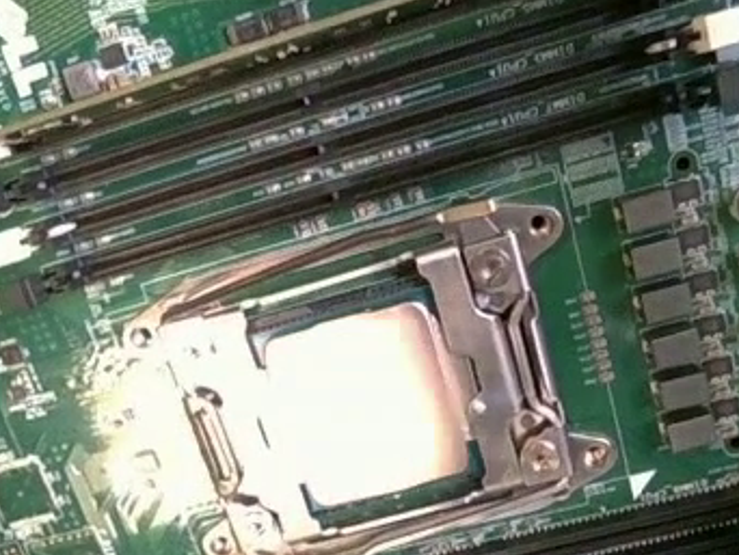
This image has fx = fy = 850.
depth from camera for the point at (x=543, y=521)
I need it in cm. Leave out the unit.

20.3

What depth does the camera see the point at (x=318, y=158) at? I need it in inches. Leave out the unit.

7.3

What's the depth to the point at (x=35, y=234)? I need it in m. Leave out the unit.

0.181

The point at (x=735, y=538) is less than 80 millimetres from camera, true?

No.

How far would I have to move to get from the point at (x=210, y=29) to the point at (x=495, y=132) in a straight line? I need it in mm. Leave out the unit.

64

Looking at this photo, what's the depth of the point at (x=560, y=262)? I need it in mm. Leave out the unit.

190

